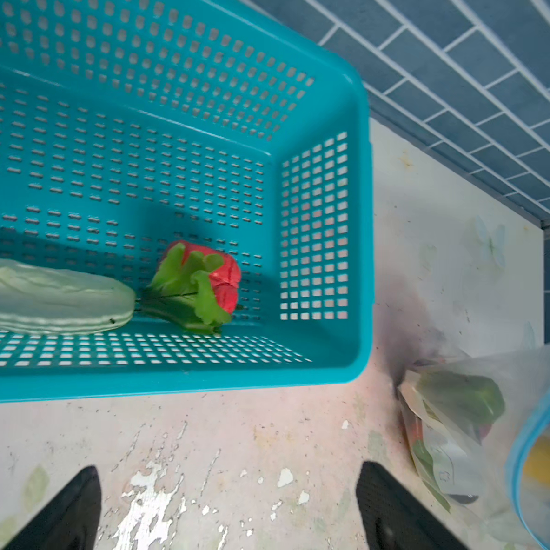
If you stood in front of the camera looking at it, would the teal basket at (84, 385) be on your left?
no

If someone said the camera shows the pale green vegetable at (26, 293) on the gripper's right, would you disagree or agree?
disagree

